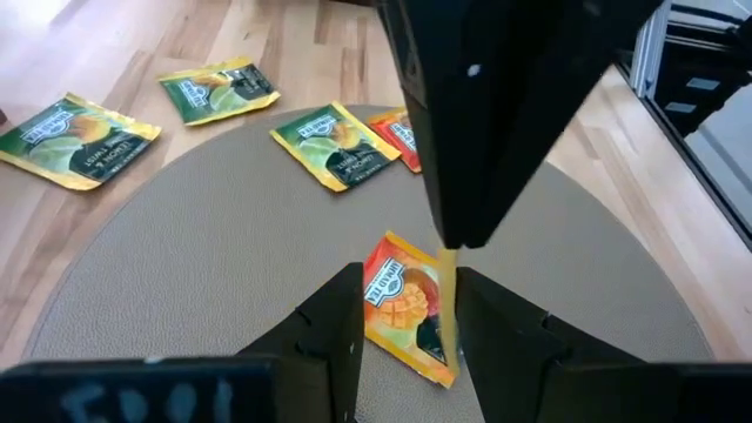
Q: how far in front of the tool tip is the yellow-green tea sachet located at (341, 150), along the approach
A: 18cm
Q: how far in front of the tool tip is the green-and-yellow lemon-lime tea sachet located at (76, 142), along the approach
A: 15cm
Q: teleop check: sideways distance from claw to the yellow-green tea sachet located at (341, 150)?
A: Left by 4cm
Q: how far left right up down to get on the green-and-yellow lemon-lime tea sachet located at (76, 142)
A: Left by 21cm, up by 2cm
